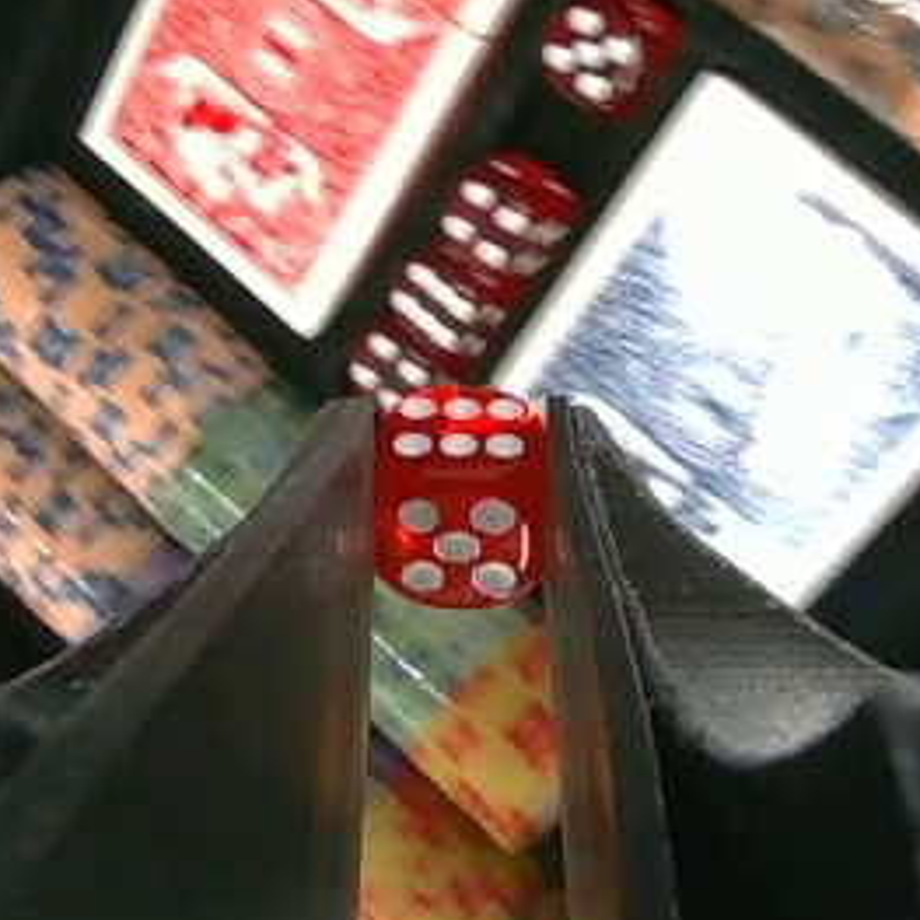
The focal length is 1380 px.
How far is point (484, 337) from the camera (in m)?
0.250
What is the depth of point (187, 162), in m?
0.271
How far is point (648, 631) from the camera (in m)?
0.085
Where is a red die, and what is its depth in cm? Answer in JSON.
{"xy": [463, 494], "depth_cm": 14.5}
